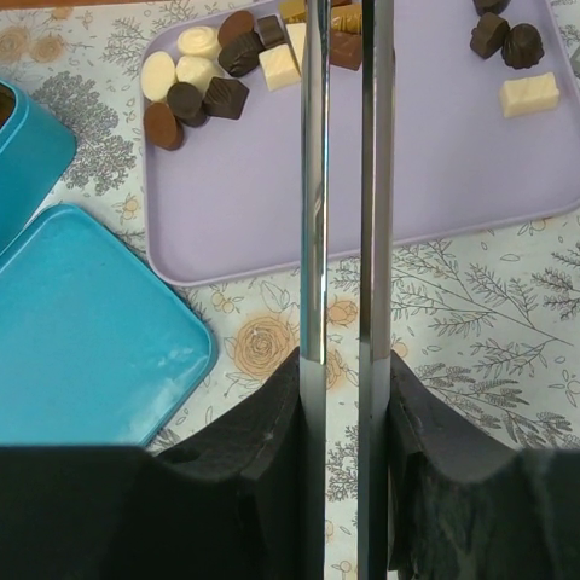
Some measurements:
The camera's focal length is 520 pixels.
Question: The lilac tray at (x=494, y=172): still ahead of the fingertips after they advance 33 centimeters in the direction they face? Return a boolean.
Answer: False

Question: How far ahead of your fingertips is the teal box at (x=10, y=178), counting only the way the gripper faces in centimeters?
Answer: About 22.1 centimeters

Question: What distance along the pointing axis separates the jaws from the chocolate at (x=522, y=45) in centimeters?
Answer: About 27.3 centimeters

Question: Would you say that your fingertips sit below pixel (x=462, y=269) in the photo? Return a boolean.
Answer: True

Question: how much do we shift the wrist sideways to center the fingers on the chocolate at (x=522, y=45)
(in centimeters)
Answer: Right: 11.8 centimeters

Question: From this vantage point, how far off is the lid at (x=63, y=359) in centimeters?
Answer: About 36.3 centimeters

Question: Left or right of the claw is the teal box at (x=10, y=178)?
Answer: Left

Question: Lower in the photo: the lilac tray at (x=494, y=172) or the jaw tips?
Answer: The jaw tips

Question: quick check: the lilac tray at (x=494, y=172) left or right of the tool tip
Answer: Right

